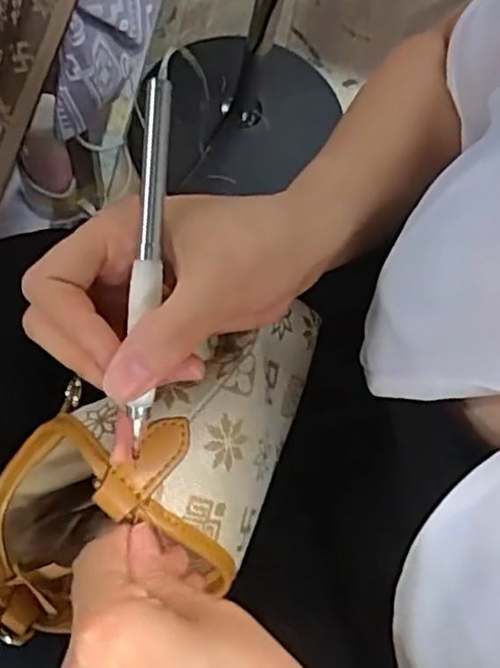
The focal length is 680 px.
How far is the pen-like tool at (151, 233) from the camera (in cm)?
24.7
